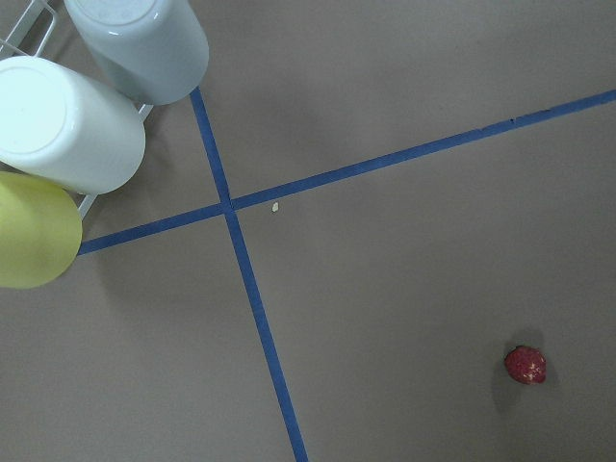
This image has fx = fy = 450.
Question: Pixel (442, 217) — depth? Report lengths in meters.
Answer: Roughly 0.40 m.

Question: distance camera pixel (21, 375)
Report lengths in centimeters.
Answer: Roughly 37 cm.

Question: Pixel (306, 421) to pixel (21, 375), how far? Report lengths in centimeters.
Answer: Roughly 24 cm.

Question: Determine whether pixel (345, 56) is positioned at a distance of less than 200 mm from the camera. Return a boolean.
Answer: False

